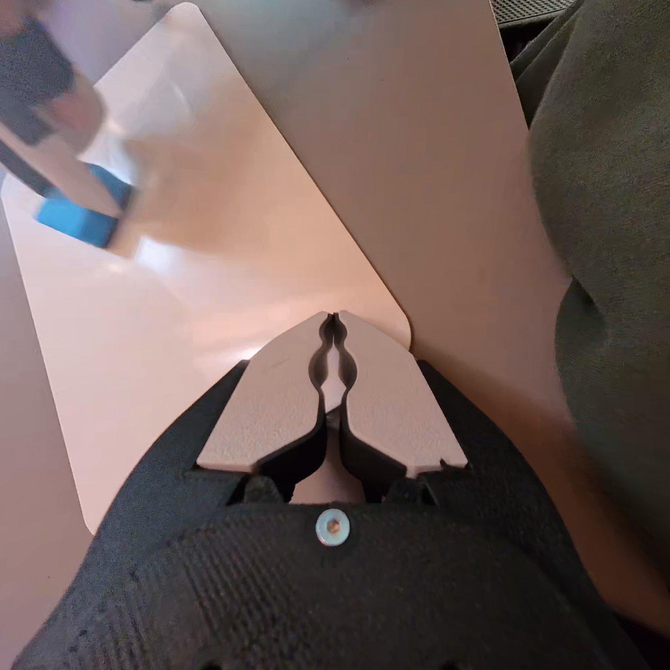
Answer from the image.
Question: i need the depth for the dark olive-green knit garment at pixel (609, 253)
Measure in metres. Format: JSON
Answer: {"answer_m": 0.099}

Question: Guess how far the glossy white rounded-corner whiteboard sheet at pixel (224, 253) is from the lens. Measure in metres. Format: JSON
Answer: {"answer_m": 0.175}

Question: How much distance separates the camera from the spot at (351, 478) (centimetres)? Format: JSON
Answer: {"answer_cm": 13.8}

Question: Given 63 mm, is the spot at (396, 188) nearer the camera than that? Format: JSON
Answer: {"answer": false}

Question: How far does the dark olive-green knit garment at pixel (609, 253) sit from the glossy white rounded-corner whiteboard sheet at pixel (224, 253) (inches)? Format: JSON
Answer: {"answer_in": 7.2}

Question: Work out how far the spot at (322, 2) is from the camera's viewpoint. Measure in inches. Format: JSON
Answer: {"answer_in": 7.1}

